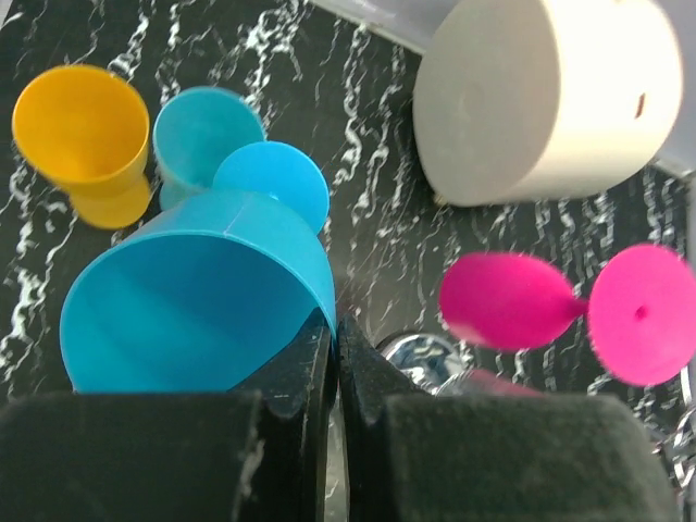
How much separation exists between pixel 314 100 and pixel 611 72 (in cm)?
32.7

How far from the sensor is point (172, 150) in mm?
360

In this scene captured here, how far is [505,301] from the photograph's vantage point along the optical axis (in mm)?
329

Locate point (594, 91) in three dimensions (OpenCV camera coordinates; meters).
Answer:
(0.231, -0.157, 0.384)

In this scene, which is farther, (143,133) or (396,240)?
(396,240)

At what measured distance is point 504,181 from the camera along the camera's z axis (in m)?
0.442

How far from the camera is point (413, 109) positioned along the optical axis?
57.9 centimetres

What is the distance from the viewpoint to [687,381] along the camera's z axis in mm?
745

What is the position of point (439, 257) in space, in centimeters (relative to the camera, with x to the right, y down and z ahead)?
(13.7, -0.9, 58.6)

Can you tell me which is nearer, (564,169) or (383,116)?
(564,169)

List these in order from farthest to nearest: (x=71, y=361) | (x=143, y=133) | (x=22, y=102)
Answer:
(x=143, y=133) → (x=22, y=102) → (x=71, y=361)

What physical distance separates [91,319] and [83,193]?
224 mm

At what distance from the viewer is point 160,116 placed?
0.313m

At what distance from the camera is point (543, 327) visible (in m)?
0.319

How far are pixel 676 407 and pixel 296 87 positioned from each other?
2.668 ft

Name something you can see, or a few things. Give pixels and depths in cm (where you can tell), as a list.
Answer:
- teal cup (201,124): 36.4 cm
- orange cup (82,131): 32.2 cm
- blue wine glass (197,295)
- pink wine glass (506,303)

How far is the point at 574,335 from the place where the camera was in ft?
2.162

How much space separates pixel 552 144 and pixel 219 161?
31.1 centimetres
